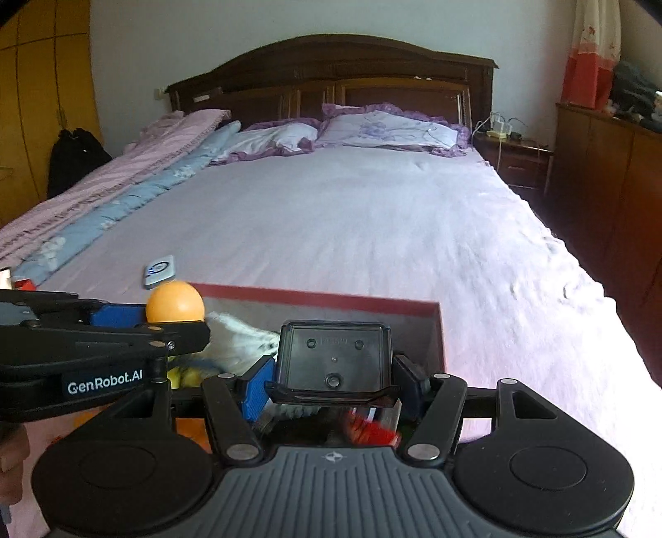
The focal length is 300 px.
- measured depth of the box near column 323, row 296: 278mm
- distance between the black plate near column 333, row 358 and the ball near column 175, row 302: 102mm
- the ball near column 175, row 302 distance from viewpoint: 167mm
